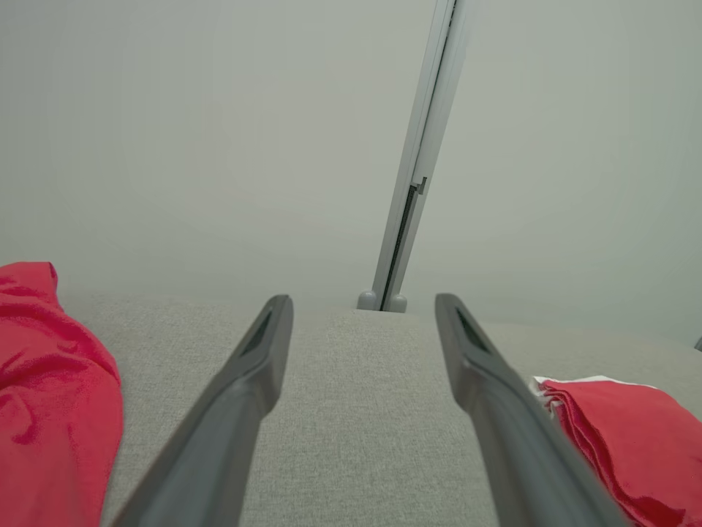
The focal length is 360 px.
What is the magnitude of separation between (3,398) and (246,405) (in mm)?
230

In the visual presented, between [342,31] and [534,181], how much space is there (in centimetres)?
45.9

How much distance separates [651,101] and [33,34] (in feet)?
3.531

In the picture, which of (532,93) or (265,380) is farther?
(532,93)

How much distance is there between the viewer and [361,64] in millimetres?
607

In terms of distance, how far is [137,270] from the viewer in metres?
0.704

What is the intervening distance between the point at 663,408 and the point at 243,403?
35.5cm

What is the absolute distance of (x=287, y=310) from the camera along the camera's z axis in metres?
0.098

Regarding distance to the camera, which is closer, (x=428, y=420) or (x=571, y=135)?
(x=428, y=420)

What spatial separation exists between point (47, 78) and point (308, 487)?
2.291ft

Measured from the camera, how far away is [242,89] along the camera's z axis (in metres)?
0.602

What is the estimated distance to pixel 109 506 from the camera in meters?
0.186

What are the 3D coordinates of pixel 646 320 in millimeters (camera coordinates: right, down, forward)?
(806, 153, 910)

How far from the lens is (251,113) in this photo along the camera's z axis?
618 millimetres

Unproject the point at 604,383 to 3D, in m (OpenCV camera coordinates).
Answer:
(0.220, 0.104, 0.290)

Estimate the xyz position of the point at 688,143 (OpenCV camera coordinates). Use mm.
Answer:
(729, -263, 719)

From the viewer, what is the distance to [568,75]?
0.644 m

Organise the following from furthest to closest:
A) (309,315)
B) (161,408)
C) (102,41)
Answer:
1. (102,41)
2. (309,315)
3. (161,408)

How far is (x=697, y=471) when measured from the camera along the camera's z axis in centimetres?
21.8

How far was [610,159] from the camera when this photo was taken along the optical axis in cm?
71.7

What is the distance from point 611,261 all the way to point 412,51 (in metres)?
0.666

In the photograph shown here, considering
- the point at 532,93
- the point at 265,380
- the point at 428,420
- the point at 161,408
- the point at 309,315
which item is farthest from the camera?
the point at 532,93
